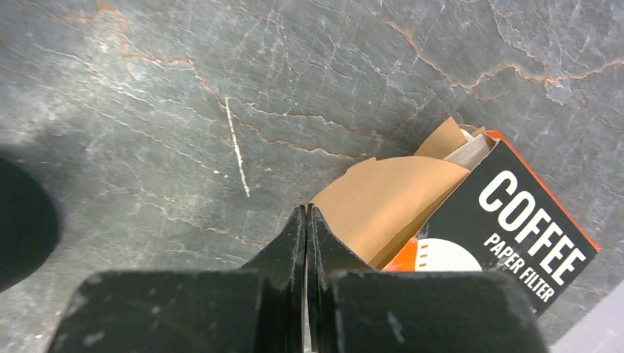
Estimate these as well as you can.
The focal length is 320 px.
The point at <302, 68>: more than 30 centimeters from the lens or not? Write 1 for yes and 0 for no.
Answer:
0
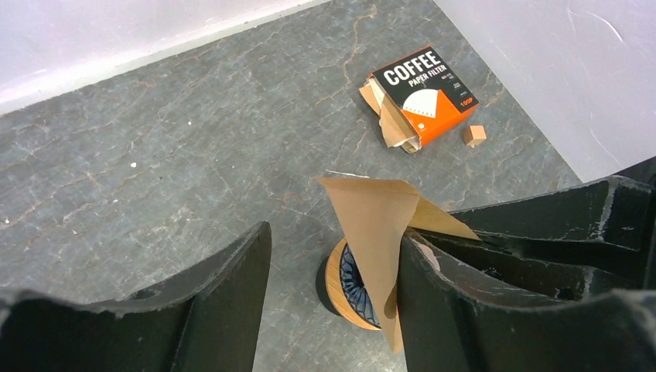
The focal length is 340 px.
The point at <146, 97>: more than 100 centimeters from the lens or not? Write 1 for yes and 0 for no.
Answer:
0
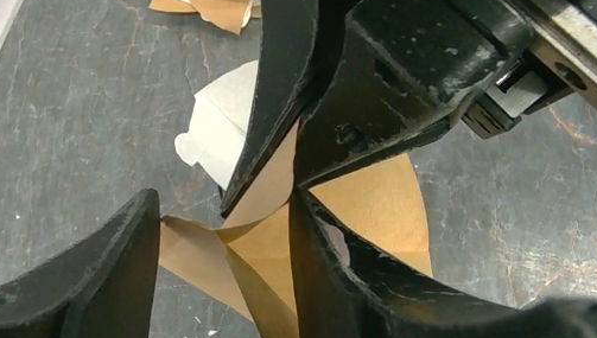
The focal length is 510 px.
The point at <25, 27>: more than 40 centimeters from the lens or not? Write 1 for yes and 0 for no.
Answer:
1
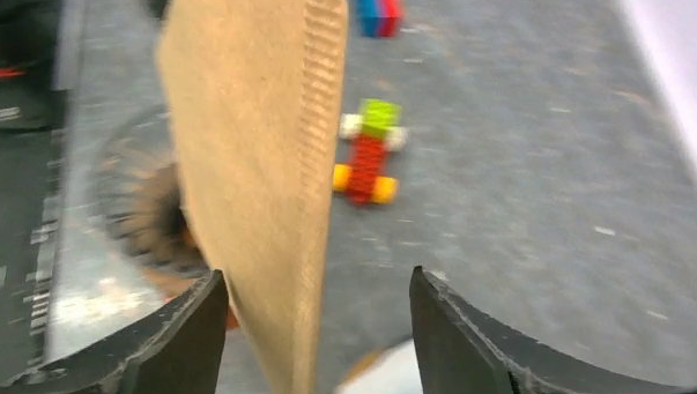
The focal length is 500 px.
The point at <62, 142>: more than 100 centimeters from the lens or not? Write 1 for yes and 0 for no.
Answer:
0
